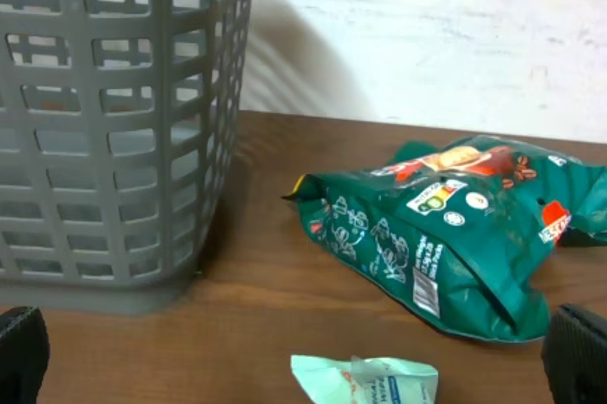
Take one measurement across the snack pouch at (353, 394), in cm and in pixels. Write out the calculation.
Actual size ≈ 6.8 cm
Endpoints: (307, 393), (434, 397)
Apparent size = √((434 − 307)² + (397 − 393)²) = 127 px
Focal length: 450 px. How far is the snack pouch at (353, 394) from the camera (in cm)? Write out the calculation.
Distance = focal length × actual size / apparent size = 450 × 6.8 / 127 = 24.1 cm
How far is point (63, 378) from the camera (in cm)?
26.6
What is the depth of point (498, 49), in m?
0.56
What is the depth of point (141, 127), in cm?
21.7
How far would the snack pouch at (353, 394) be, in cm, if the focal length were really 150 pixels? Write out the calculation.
Distance = focal length × actual size / apparent size = 150 × 6.8 / 127 = 8.0 cm
